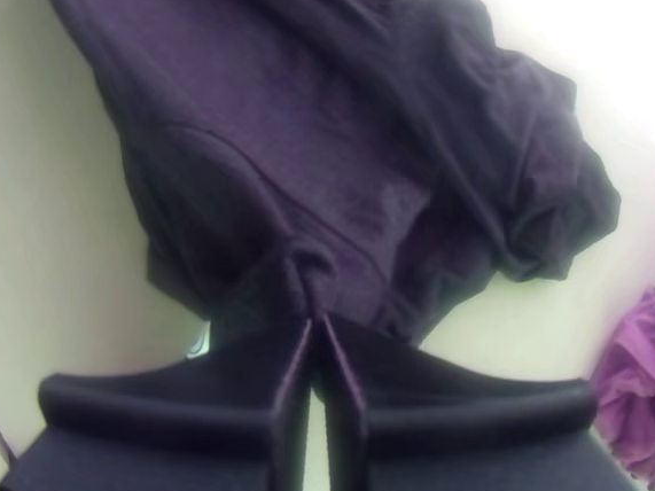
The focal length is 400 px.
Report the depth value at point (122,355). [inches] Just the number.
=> 9.3
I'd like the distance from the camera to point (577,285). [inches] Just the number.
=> 10.2
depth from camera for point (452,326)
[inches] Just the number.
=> 9.8
